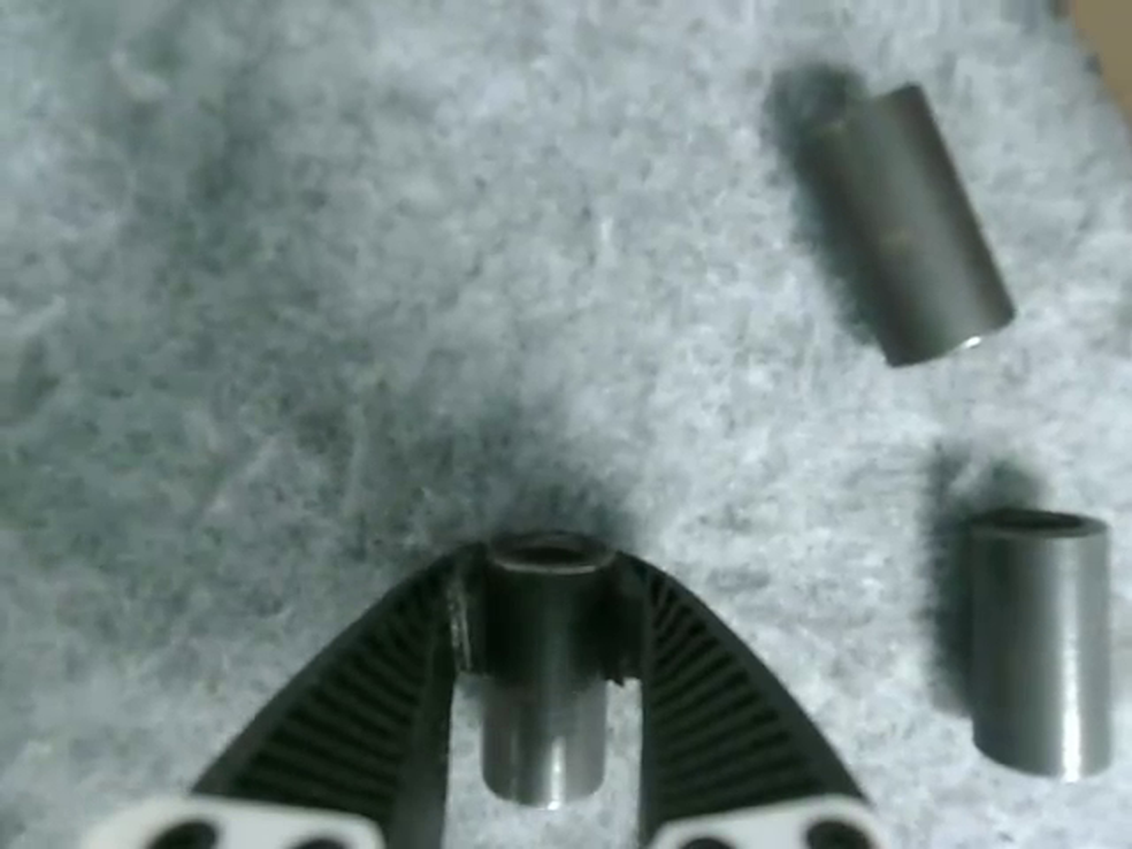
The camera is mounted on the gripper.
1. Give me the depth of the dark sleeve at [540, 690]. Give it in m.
Approx. 0.11 metres.
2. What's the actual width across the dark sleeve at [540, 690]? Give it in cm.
Approx. 2 centimetres.
